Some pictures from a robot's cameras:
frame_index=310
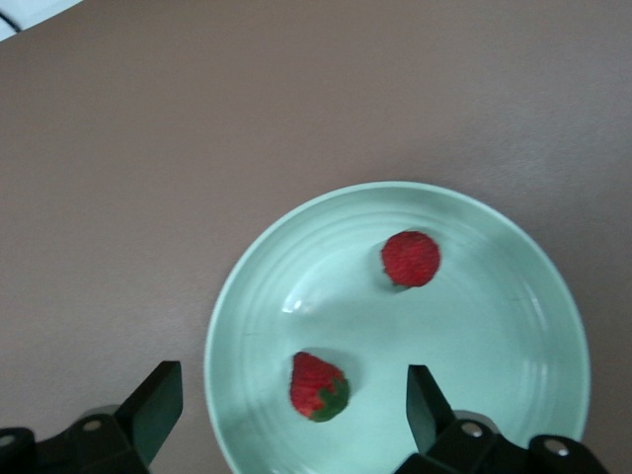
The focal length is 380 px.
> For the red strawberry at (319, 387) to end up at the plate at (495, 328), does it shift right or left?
Right.
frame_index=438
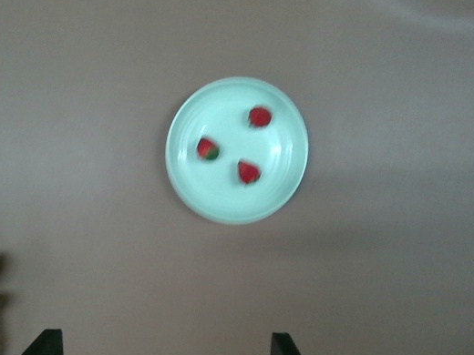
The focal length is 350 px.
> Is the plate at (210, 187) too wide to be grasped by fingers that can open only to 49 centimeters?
No.
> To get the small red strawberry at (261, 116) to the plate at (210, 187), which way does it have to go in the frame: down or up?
Down.
